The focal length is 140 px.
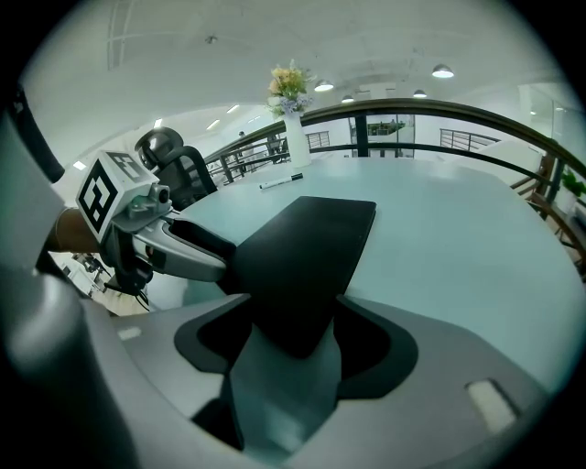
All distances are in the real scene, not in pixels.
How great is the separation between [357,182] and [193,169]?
672mm

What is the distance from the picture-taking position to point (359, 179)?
1.100 ft

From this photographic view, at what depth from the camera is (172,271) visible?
0.331ft

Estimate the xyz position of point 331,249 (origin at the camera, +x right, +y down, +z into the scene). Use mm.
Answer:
(37, 19, 130)

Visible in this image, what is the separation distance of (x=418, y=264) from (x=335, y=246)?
0.304ft

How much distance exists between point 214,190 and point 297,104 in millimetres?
542

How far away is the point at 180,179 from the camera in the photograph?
0.557 m

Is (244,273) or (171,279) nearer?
(244,273)

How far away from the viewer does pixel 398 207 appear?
19.8cm

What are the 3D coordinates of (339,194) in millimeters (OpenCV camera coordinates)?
(97, -74, 282)

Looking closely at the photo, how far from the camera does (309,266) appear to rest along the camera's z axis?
0.124 m

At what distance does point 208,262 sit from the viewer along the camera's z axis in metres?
0.123

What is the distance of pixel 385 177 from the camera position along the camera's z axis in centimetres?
31.4

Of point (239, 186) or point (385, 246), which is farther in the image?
point (239, 186)

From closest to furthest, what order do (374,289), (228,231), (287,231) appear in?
(374,289) → (287,231) → (228,231)

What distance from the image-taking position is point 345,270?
11.5 centimetres

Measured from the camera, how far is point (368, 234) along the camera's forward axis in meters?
0.144

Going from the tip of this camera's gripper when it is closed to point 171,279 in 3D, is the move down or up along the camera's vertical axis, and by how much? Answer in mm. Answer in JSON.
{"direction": "down", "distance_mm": 31}

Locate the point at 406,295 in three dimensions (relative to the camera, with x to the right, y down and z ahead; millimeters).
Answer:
(98, 57, 94)

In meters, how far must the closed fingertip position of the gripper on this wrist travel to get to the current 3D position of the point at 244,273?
0.051

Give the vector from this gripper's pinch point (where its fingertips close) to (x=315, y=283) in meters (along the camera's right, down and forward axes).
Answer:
(0.026, -0.007, 0.006)

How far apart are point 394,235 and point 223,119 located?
6.571 metres

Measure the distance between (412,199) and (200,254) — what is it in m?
0.335

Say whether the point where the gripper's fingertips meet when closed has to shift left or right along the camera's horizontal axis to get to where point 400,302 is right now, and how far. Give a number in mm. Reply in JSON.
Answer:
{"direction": "right", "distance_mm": 97}

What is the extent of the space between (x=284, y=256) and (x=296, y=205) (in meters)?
0.094

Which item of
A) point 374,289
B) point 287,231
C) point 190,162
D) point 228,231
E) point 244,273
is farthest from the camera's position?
point 190,162

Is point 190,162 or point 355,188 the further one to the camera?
point 190,162
